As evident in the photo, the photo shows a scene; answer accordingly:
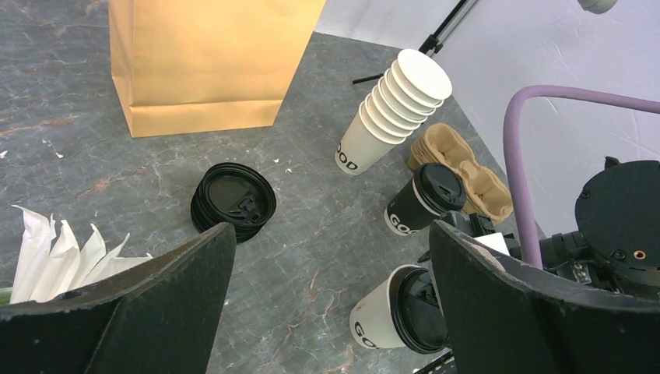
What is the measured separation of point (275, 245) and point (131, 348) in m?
0.381

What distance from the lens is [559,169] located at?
0.779 meters

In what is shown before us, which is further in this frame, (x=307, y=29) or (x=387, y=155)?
(x=387, y=155)

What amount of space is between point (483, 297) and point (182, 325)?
87 millimetres

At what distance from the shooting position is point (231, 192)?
40.8 cm

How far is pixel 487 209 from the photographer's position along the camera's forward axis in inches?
24.55

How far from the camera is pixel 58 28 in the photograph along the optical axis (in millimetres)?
473

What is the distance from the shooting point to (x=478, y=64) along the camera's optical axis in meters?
0.916

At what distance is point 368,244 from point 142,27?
39.5 centimetres

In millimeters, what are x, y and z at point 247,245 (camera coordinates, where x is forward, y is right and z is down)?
(432, -113, 73)

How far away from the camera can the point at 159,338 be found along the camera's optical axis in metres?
0.085

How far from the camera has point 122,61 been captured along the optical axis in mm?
386

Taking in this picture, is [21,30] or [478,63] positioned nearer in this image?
[21,30]

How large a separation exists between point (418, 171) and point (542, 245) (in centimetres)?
25.8

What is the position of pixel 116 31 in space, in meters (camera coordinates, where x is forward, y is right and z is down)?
(0.369, -0.243, -0.173)

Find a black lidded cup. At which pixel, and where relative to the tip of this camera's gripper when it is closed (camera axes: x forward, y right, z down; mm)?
[424, 199], offset (328, 129, -3)

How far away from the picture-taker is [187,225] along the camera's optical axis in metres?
0.411

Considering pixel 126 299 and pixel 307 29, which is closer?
pixel 126 299
